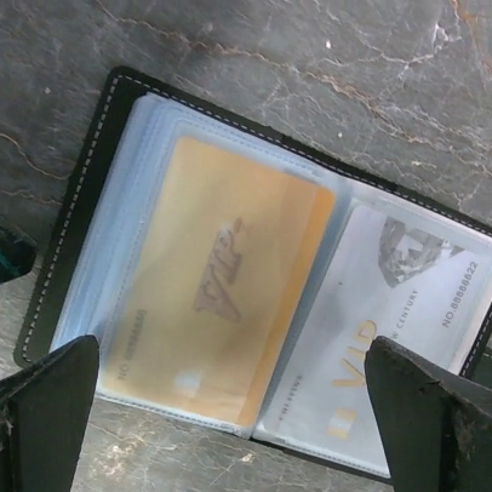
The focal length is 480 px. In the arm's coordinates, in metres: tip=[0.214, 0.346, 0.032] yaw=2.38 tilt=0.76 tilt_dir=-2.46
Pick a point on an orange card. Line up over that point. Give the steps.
Orange card: at (221, 292)
Spot straight below the gripper: (226, 340)
Gap right in the picture ≈ -0.002 m
Gap up in the picture ≈ 0.016 m
Picture right, in the arm's axes = (cos(yaw), sin(yaw)) = (cos(2.38), sin(2.38)) = (-0.724, 0.690)
Picture up, in the arm's axes = (-sin(yaw), cos(yaw)) = (-0.690, -0.724)
Move = gap right · picture right + gap up · picture up = -0.002 · (-0.724, 0.690) + 0.016 · (-0.690, -0.724) = (-0.010, -0.013) m
Goal = tip + move = (0.214, 0.346) + (-0.010, -0.013) = (0.204, 0.333) m
Distance to move = √((-0.010)² + (-0.013)²) = 0.016 m
Lined up before moving (within 0.02 m)? 0.016 < 0.02, so yes
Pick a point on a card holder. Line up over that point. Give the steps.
Card holder: at (67, 259)
Spot straight below the gripper: (226, 340)
Gap right in the picture ≈ -0.051 m
Gap up in the picture ≈ 0.027 m
Picture right, in the arm's axes = (cos(yaw), sin(yaw)) = (cos(2.38), sin(2.38)) = (-0.724, 0.690)
Picture up, in the arm's axes = (-sin(yaw), cos(yaw)) = (-0.690, -0.724)
Move = gap right · picture right + gap up · picture up = -0.051 · (-0.724, 0.690) + 0.027 · (-0.690, -0.724) = (0.018, -0.055) m
Goal = tip + move = (0.214, 0.346) + (0.018, -0.055) = (0.232, 0.291) m
Distance to move = √(0.018² + (-0.055)²) = 0.058 m
Lined up before moving (within 0.02 m)? 0.058 ≥ 0.02, so no
